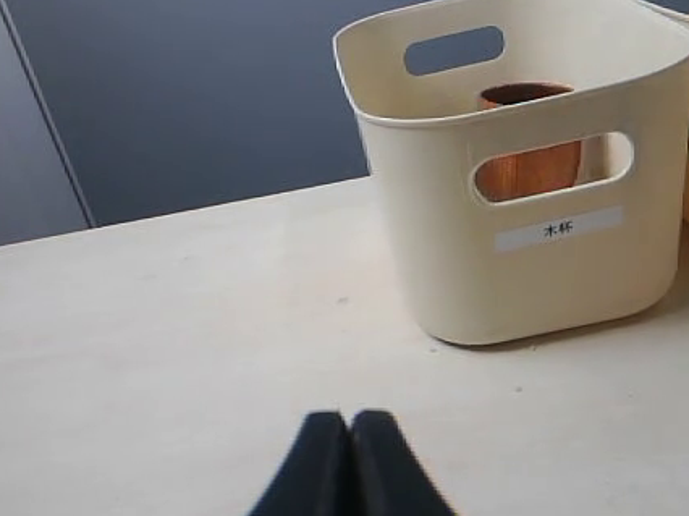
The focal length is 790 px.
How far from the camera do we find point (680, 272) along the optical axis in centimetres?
51.4

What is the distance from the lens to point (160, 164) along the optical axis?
111.0 cm

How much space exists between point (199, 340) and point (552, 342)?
0.23 meters

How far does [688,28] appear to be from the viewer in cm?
46.3

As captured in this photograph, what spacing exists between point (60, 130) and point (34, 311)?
527mm

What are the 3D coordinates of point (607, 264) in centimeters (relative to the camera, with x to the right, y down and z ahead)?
(14.8, 0.4, 45.1)

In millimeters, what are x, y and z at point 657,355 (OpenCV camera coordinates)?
(174, 54, 446)

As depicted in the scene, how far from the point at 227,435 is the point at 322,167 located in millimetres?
707

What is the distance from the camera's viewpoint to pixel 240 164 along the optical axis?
43.83 inches

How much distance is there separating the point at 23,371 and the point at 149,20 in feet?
2.00

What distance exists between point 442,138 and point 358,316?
17.1 cm

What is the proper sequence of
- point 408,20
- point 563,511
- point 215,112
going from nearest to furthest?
point 563,511
point 408,20
point 215,112

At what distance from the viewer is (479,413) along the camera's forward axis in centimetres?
42.9

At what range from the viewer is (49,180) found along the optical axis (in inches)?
43.50

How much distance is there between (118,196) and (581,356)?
2.713ft

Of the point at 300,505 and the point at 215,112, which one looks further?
the point at 215,112

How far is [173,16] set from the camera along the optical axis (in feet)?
3.37

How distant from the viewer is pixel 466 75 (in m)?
0.63

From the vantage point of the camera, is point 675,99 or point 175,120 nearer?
point 675,99

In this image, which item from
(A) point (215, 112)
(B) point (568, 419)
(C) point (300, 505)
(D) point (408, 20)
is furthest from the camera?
(A) point (215, 112)

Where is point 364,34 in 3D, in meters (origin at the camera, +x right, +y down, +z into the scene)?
(0.015, -0.165, 0.591)

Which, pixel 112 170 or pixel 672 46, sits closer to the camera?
pixel 672 46

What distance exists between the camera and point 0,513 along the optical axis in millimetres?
432
